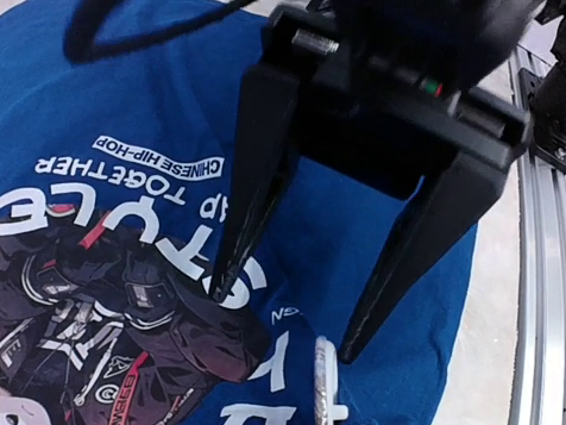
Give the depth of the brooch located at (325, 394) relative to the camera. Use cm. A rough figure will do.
It's roughly 9 centimetres from the lens.

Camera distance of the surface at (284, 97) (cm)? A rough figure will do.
13 centimetres, roughly.

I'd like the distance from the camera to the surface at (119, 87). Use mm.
Estimated at 273 millimetres.

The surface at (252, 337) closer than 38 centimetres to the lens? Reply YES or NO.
YES

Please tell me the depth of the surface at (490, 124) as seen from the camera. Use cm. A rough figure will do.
13 centimetres, roughly.

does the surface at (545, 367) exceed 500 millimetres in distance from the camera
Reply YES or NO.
NO

